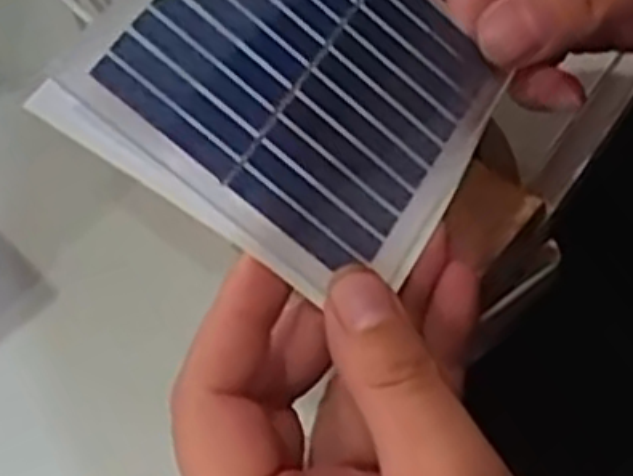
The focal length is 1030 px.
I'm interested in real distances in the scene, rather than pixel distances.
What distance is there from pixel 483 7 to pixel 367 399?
0.382 ft

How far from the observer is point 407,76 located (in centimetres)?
26.6

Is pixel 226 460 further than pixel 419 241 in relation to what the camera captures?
No

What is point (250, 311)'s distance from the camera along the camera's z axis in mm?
233

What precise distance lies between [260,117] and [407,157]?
40 mm

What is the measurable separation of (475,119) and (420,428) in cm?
9.0

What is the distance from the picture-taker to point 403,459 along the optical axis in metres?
0.218

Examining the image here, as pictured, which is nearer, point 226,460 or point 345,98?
point 226,460

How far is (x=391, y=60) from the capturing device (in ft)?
0.869

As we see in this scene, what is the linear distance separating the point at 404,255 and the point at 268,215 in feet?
0.119

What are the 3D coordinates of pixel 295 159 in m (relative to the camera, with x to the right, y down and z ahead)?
(-0.005, -0.019, 0.248)

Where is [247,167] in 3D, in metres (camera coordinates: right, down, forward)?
(-0.016, -0.016, 0.241)

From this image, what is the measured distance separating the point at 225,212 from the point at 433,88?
68mm

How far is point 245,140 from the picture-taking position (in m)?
0.242

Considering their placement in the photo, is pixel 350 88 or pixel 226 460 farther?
pixel 350 88

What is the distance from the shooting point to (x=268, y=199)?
24.2cm

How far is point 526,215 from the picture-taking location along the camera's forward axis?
12.32 inches

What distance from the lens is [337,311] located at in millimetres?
235

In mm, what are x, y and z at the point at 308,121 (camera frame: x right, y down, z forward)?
(-2, -29, 251)

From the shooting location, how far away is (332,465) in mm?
251
